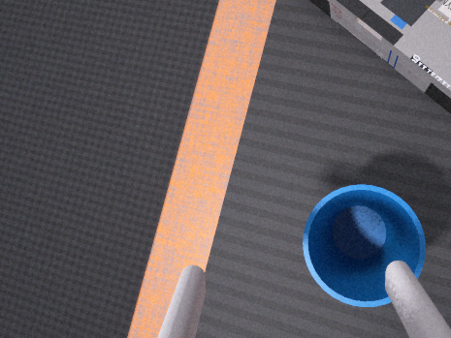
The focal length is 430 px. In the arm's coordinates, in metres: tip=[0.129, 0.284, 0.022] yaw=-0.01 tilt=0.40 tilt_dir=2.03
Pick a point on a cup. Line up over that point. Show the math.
Cup: at (361, 242)
Where the gripper would land: (315, 251)
Offset right in the image ≈ 0.029 m
Offset up in the image ≈ -0.003 m
Image right, in the arm's axes = (cos(yaw), sin(yaw)) = (cos(-0.01), sin(-0.01)) = (1.000, -0.010)
Image up, in the arm's axes = (-sin(yaw), cos(yaw)) = (0.010, 1.000)
Move = offset right × image right + offset up × image up = 0.029 × (1.000, -0.010) + (-0.003) × (0.010, 1.000) = (0.029, -0.003) m
New position = tip + move = (0.129, 0.284) + (0.029, -0.003) = (0.158, 0.281) m
Length of the move = √(0.029² + (-0.003)²) = 0.029 m
Lined up to begin with (within 0.02 m)? 0.029 ≥ 0.02, so no
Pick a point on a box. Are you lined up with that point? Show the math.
Box: at (427, 4)
Where the gripper would land: (315, 251)
Offset right in the image ≈ 0.083 m
Offset up in the image ≈ 0.169 m
Image right, in the arm's axes = (cos(yaw), sin(yaw)) = (cos(-0.01), sin(-0.01)) = (1.000, -0.010)
Image up, in the arm's axes = (-sin(yaw), cos(yaw)) = (0.010, 1.000)
Move = offset right × image right + offset up × image up = 0.083 × (1.000, -0.010) + 0.169 × (0.010, 1.000) = (0.085, 0.168) m
New position = tip + move = (0.129, 0.284) + (0.085, 0.168) = (0.214, 0.452) m
Length of the move = √(0.085² + 0.168²) = 0.188 m
Lined up (within 0.02 m)? 0.188 ≥ 0.02, so no
